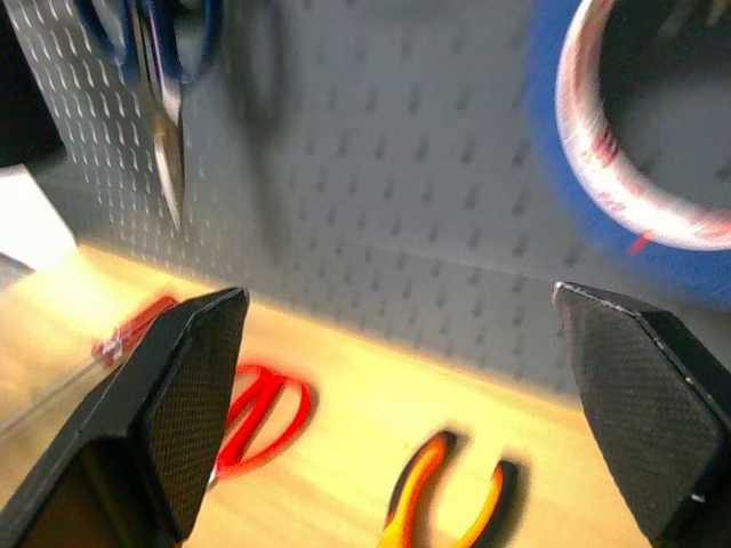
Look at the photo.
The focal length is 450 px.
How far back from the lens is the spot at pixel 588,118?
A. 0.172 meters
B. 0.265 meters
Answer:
A.
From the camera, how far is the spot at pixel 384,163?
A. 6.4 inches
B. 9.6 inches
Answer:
B.
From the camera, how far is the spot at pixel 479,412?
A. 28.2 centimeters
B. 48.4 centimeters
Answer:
A.
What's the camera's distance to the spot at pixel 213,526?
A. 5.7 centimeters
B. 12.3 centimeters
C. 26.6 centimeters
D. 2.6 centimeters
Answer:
C.
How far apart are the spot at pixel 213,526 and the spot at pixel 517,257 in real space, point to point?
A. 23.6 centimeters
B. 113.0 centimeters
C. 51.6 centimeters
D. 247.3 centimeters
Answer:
A.
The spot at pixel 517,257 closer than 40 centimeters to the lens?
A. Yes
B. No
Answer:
A.
